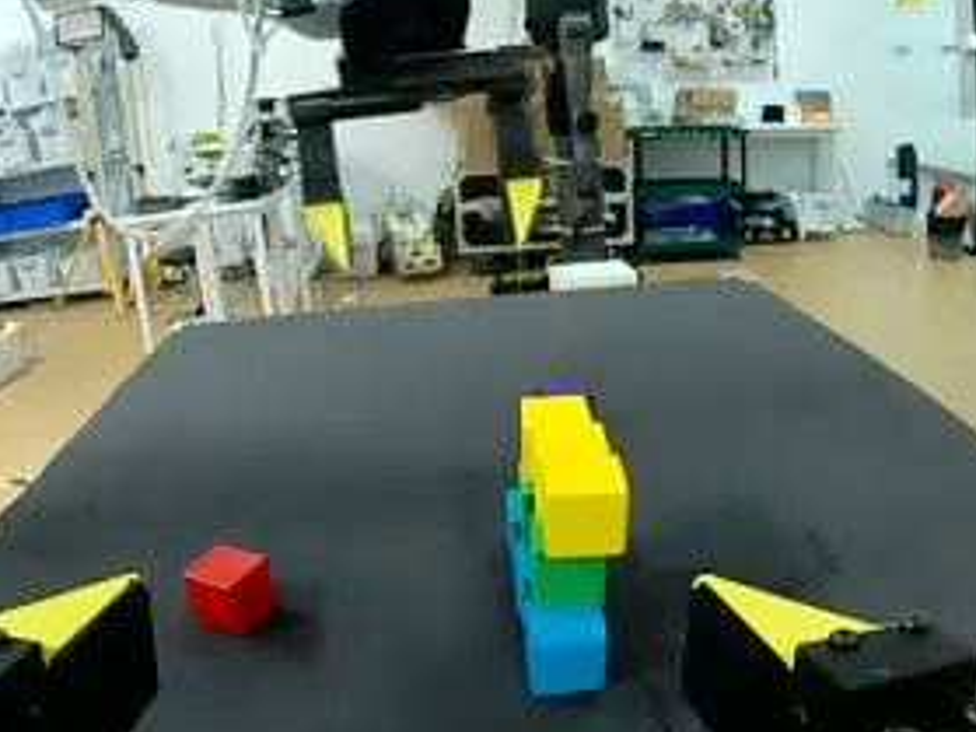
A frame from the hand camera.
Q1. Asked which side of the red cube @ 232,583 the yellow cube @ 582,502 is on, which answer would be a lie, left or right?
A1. Left.

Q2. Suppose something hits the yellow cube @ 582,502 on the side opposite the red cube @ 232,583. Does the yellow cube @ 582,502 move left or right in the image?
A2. Left.

